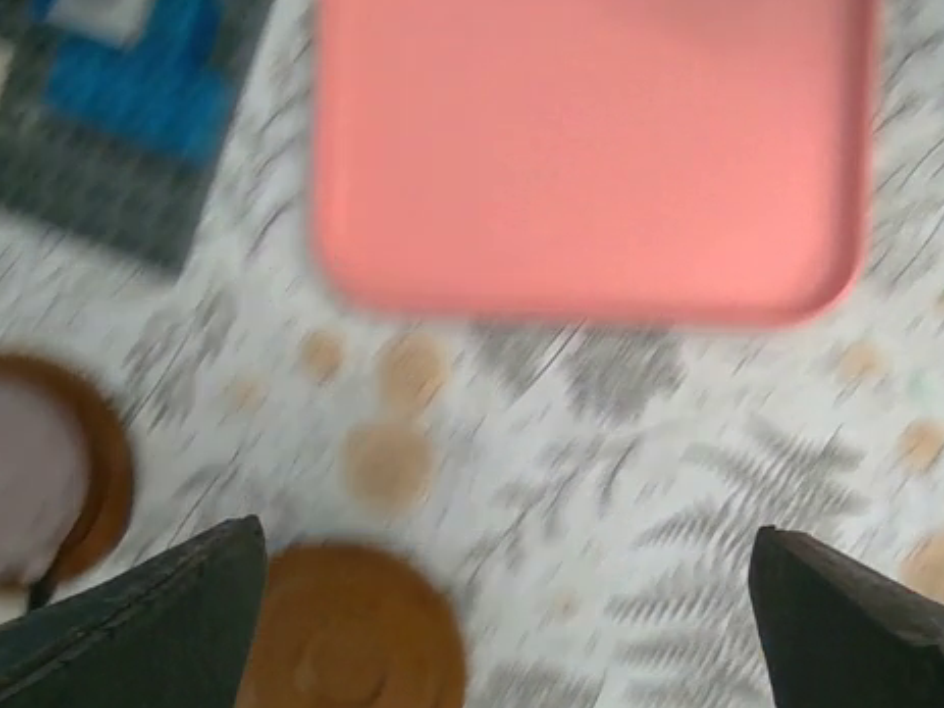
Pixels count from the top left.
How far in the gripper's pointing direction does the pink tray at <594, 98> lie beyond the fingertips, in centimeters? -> 25.2 centimeters
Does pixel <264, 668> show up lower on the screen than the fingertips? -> yes
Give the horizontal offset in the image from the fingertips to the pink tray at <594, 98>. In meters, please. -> right: 0.033 meters
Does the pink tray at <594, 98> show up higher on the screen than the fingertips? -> yes
